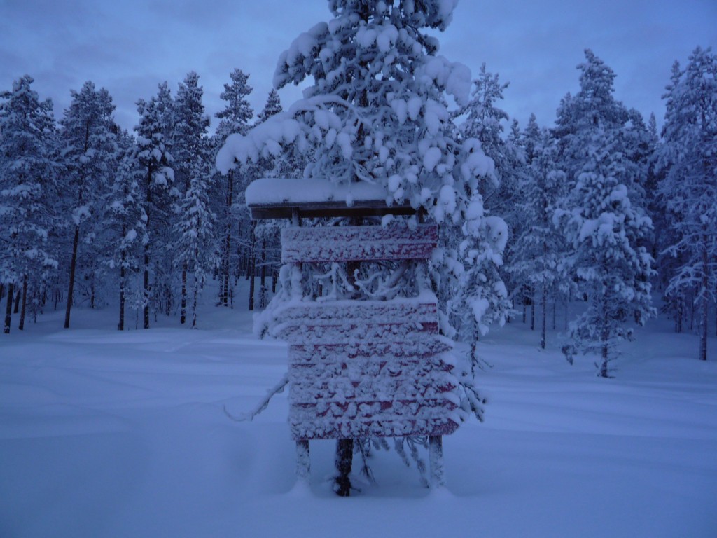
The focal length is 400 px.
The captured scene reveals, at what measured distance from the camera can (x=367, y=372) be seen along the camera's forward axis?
4.62 m

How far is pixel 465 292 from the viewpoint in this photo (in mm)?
19281

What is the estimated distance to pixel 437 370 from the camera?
4.67 metres

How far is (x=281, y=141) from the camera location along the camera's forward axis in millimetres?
4578

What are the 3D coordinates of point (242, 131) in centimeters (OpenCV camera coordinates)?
(-829, -985, 2834)

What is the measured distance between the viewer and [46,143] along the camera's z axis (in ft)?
79.0

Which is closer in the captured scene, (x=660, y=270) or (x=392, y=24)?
(x=392, y=24)

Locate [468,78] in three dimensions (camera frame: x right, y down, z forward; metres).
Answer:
(1.26, -2.17, 4.53)

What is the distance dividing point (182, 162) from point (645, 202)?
113 ft

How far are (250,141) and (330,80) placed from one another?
5.25ft

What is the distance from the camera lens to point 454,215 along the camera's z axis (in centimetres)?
447

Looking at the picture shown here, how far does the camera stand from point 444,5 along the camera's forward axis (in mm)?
5199

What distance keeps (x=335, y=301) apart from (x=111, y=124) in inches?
1486

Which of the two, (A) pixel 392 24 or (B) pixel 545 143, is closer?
(A) pixel 392 24

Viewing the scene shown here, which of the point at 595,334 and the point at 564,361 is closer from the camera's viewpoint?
the point at 595,334

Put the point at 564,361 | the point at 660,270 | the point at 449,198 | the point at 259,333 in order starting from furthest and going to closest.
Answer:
the point at 660,270 → the point at 564,361 → the point at 259,333 → the point at 449,198

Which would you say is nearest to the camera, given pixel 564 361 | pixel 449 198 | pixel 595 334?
pixel 449 198

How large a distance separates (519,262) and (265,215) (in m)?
25.9

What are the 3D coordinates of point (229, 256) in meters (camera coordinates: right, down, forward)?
(-10.03, -0.95, 30.75)

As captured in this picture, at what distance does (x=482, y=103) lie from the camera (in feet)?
67.7

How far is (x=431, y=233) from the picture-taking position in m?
4.61

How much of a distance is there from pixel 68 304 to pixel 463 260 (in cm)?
2560

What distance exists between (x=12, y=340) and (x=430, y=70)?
24.3 meters
